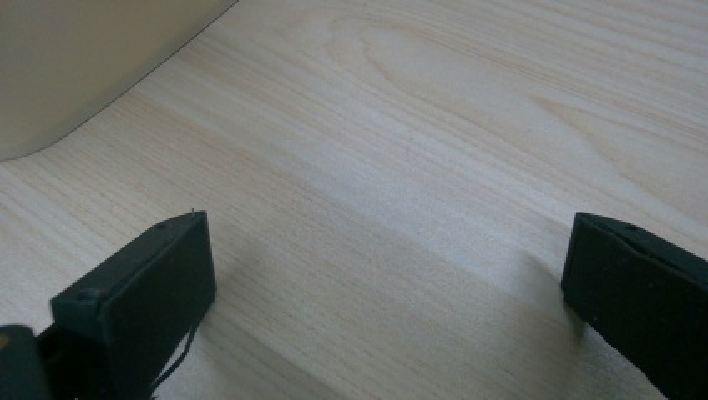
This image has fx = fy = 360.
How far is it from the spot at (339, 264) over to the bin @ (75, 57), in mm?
135 mm.
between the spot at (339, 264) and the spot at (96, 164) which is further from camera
The spot at (96, 164).
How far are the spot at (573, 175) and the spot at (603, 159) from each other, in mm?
16 mm.
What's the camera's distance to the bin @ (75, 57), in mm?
145 mm.
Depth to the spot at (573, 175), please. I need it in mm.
143 mm.
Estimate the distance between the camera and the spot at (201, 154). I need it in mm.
152 mm.
